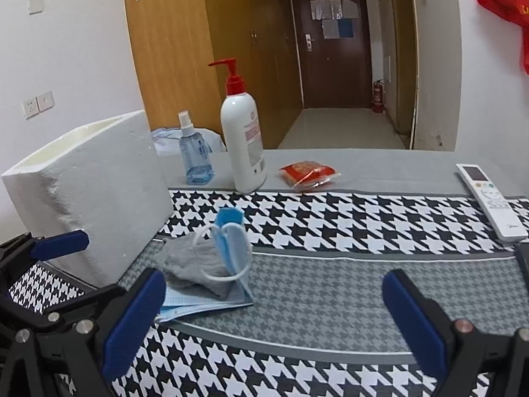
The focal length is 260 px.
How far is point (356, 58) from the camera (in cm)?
319.1
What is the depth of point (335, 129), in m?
2.865
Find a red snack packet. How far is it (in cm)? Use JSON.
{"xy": [307, 174], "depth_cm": 37.1}
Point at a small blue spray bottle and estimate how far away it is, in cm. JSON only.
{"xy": [193, 148], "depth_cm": 41.9}
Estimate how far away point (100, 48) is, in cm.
108.6
